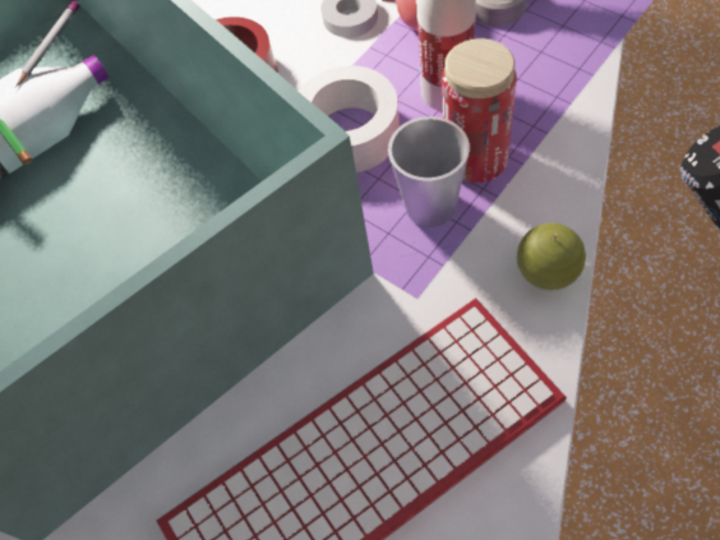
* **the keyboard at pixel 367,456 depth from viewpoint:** 69.2cm
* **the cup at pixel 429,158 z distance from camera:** 81.0cm
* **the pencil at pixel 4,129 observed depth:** 84.1cm
